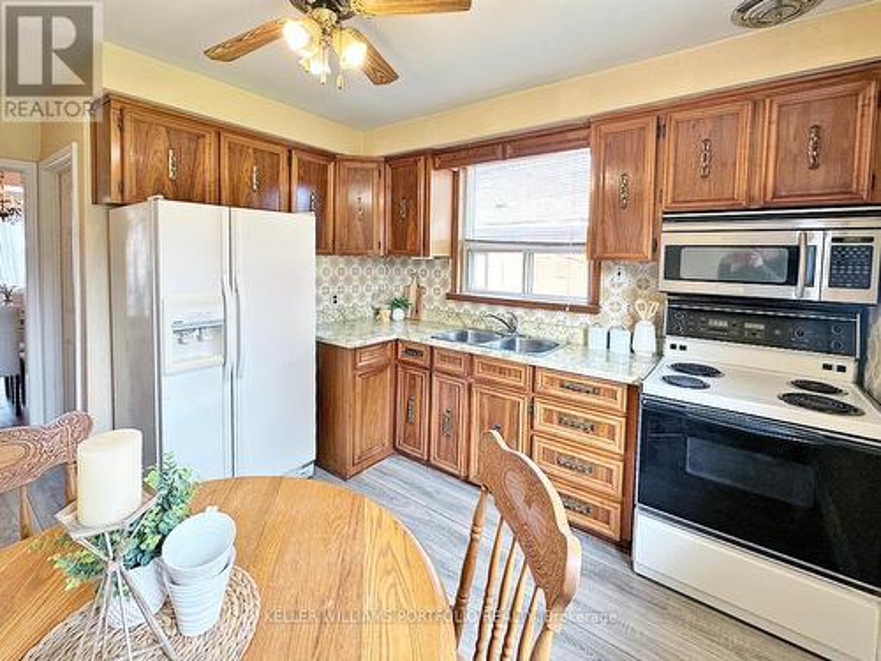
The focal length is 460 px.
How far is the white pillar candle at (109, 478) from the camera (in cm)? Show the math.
Edges: (109, 430), (109, 525)
Real size ≈ 14.7 cm
Apparent size = 525 - 430 = 95 px
Depth = focal length * real size / apparent size = 460 * 14.7 / 95 = 71.2 cm
